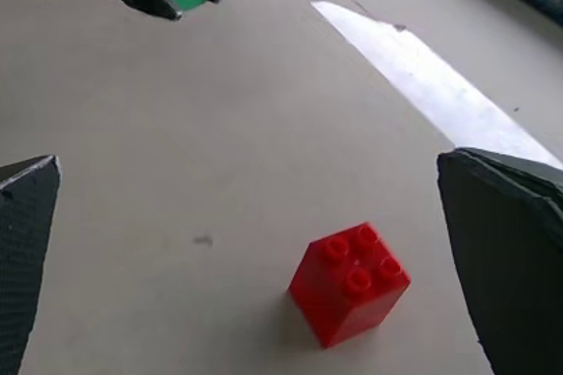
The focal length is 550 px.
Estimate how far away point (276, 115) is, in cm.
33.1
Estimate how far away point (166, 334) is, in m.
0.223
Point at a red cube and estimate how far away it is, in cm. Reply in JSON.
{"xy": [349, 283], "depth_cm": 20.8}
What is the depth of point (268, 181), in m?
0.290
